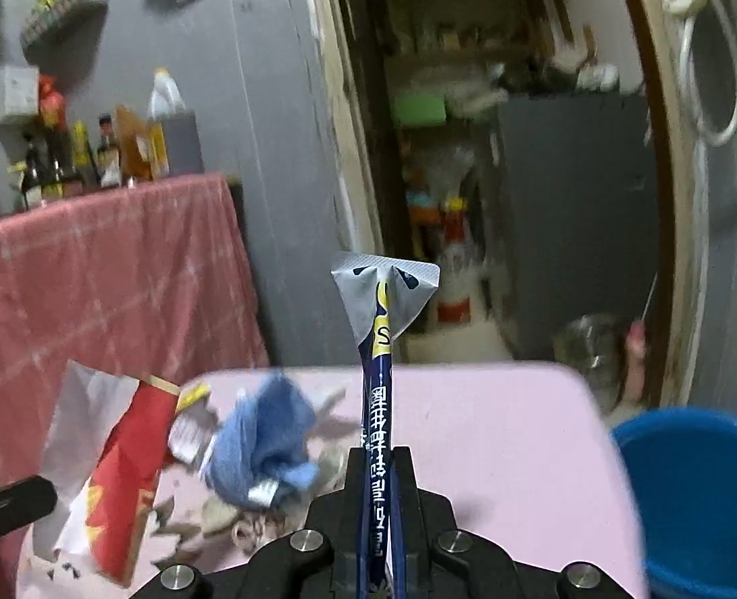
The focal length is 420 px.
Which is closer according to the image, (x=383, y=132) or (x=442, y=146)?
(x=383, y=132)

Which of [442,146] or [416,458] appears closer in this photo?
[416,458]

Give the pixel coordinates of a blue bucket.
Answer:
(722, 509)

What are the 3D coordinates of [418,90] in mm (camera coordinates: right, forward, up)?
(234, 1819, 1014)

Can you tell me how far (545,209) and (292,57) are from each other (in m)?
0.77

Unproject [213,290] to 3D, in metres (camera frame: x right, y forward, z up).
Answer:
(-0.258, 0.660, 0.019)

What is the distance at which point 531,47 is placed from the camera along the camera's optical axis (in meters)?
1.70

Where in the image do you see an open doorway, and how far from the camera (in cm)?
(499,171), 115.2 cm

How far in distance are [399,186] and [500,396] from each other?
136.8cm

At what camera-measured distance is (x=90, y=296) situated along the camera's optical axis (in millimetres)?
401

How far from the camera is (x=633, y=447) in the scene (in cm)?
35.6

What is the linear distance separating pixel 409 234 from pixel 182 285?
1.19 meters

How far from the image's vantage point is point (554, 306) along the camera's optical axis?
1.17m

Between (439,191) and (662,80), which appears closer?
(662,80)

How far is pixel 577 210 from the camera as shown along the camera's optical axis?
1.07 meters

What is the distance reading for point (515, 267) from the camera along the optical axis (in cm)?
118.0

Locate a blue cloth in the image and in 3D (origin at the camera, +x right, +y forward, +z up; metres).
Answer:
[263,441], at (-0.057, 0.207, -0.075)

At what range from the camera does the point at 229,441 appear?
0.20m

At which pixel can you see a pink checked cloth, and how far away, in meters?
(60, 306), 0.356 meters

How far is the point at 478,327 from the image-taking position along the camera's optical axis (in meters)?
1.70

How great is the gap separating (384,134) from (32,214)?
1411 millimetres
